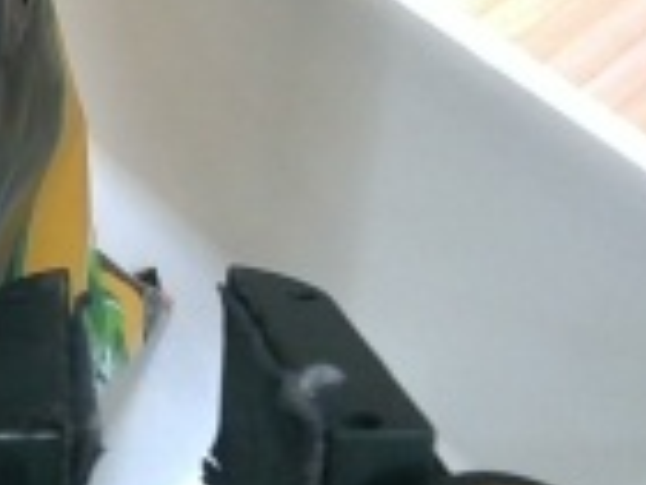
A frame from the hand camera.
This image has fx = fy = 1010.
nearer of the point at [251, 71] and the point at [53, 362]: The point at [53, 362].
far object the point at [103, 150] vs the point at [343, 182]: The point at [103, 150].
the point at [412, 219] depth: 167 mm.
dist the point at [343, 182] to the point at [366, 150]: 9 mm.
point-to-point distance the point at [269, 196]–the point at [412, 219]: 32 mm.
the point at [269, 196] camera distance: 188 mm.
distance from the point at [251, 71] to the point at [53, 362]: 100 mm.
